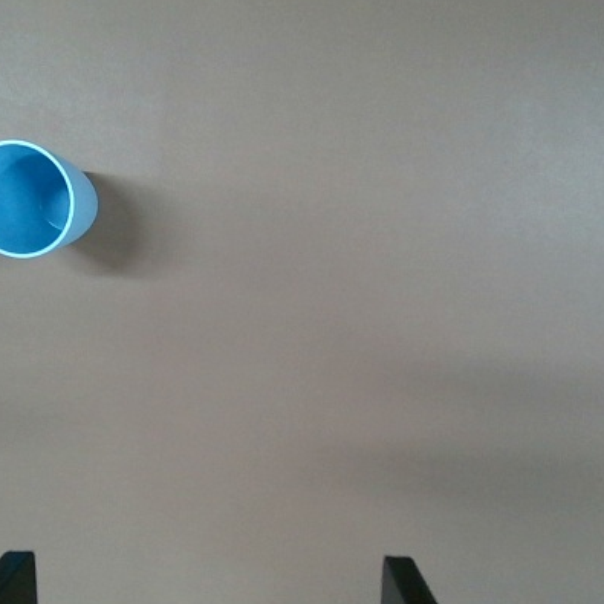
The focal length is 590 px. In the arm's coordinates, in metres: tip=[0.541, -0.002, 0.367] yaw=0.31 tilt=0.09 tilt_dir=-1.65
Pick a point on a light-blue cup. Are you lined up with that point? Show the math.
Light-blue cup: at (29, 204)
Spot straight below the gripper: (250, 337)
Offset right in the image ≈ -0.180 m
Offset up in the image ≈ 0.117 m
Image right, in the arm's axes = (cos(yaw), sin(yaw)) = (cos(0.31), sin(0.31)) = (0.952, 0.305)
Image up, in the arm's axes = (-sin(yaw), cos(yaw)) = (-0.305, 0.952)
Move = offset right * image right + offset up * image up = -0.180 * (0.952, 0.305) + 0.117 * (-0.305, 0.952) = (-0.207, 0.056) m
Target = tip + move = (0.541, -0.002) + (-0.207, 0.056) = (0.334, 0.054) m
Distance to move = sqrt((-0.207)^2 + 0.056^2) = 0.214 m
Lined up (within 0.02 m)? 0.214 >= 0.02, so no
